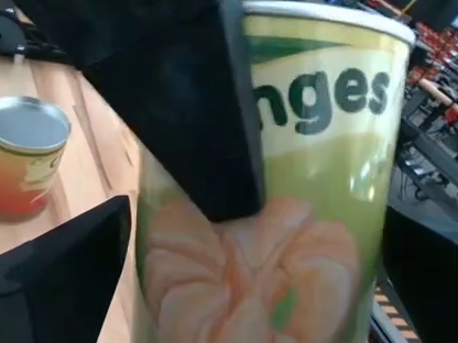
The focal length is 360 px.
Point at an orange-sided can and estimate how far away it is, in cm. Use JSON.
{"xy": [24, 134], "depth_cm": 28.6}
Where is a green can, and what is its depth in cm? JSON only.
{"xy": [260, 278], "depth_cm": 7.4}
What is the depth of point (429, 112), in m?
2.78
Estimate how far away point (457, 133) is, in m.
3.00
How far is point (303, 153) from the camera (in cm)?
7.2
